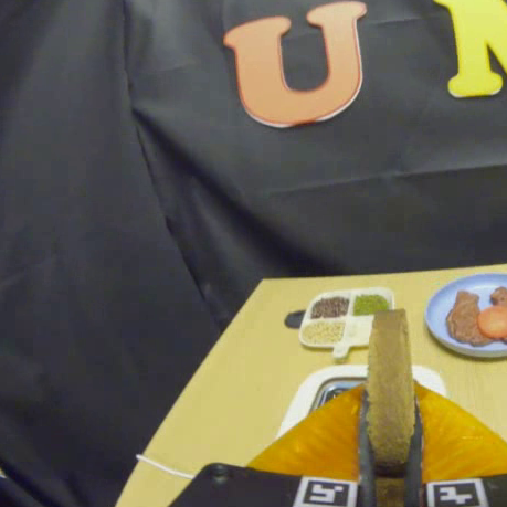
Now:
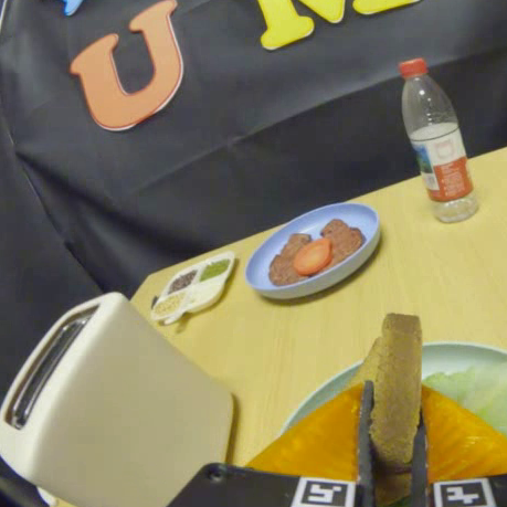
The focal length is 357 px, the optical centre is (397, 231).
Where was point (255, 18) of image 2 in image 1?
[449, 58]
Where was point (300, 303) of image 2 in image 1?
[485, 363]
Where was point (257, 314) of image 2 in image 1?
[441, 366]
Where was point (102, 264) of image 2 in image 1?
[199, 249]
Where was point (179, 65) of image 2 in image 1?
[357, 79]
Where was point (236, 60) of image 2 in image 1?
[416, 94]
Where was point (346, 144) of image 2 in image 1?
[499, 206]
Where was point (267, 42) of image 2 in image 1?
[454, 88]
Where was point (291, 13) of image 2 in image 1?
[484, 66]
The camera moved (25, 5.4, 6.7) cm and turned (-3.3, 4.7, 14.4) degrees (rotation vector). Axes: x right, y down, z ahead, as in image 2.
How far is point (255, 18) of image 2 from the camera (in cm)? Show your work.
Match in image 1: (449, 58)
Lens distortion: too large to triangulate
Estimated depth ≈ 58.0 cm
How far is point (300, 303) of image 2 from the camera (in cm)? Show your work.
Match in image 1: (485, 363)
Lens distortion: too large to triangulate
Estimated depth ≈ 41.6 cm
